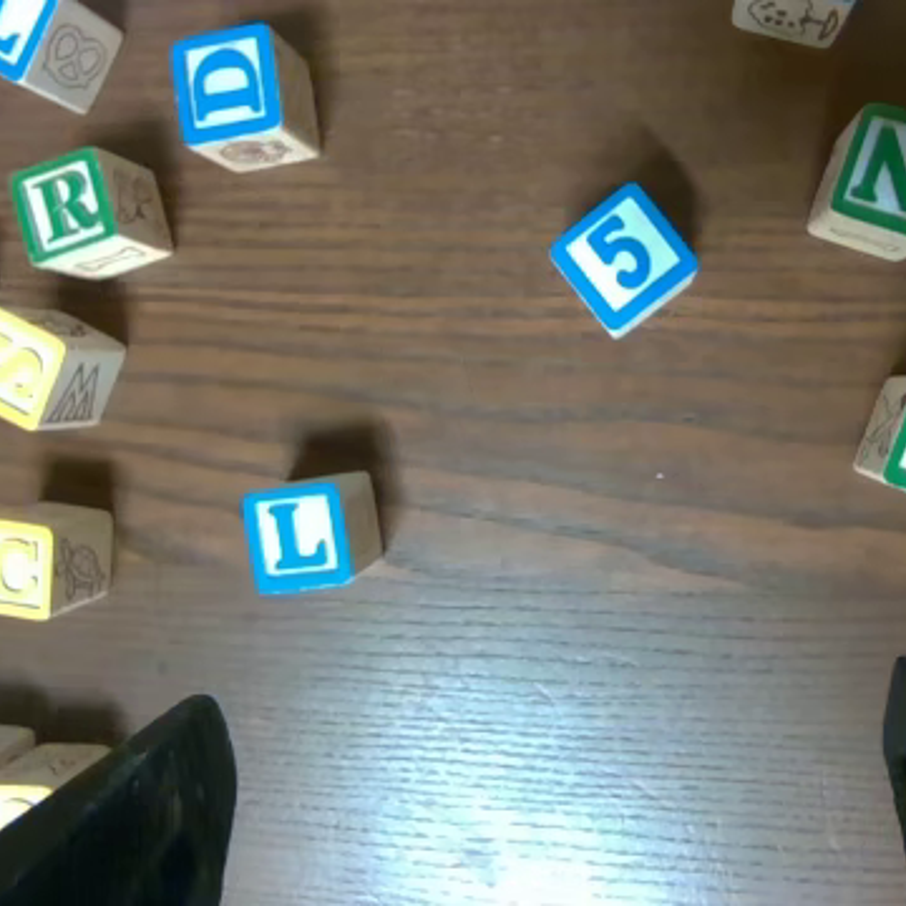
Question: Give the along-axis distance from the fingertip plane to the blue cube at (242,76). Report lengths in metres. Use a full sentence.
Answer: Only counting the approach direction, the blue cube at (242,76) is forward of the fingertip plane by 0.179 m.

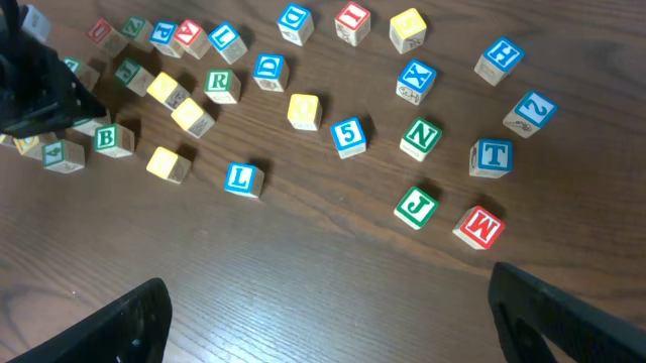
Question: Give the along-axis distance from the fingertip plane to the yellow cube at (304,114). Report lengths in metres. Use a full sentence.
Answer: Only counting the approach direction, the yellow cube at (304,114) is forward of the fingertip plane by 0.279 m.

